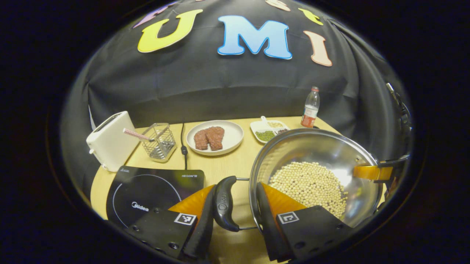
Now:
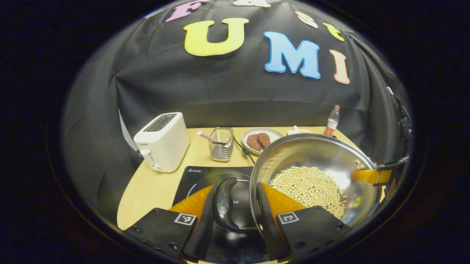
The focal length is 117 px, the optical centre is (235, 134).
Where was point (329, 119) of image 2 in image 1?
[307, 105]
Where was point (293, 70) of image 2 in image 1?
[255, 51]
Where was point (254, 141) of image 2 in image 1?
[202, 137]
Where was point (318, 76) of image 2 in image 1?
[288, 56]
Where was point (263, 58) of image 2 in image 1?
[216, 43]
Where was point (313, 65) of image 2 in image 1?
[281, 45]
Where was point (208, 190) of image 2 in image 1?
on the gripper
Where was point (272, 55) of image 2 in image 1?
[226, 38]
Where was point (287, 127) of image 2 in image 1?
[254, 119]
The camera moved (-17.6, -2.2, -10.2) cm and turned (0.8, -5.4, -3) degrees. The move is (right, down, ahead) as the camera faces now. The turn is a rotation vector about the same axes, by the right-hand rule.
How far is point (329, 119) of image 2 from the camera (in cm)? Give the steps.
Match in image 1: (307, 105)
Lens distortion: too large to triangulate
Estimated depth ≈ 50.1 cm
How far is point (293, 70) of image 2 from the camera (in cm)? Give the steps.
Match in image 1: (255, 51)
Lens distortion: too large to triangulate
Estimated depth ≈ 50.1 cm
